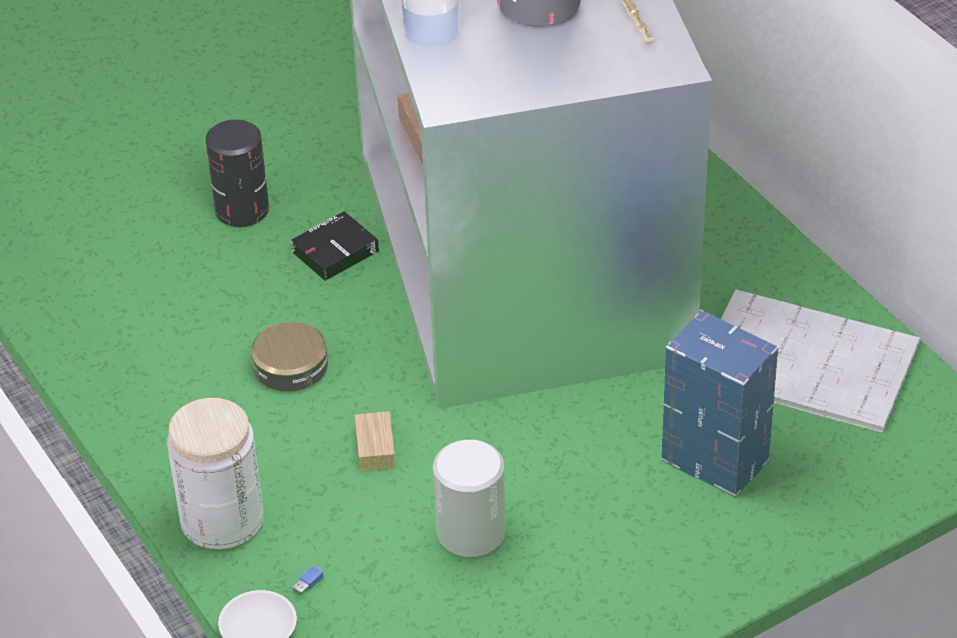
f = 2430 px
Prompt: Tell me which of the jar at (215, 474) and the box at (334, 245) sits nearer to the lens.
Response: the jar

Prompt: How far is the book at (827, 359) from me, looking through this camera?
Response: about 2.74 meters

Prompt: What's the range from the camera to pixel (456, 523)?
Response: about 2.52 meters

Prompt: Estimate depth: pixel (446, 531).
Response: about 2.54 meters

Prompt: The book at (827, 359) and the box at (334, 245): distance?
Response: about 0.60 meters

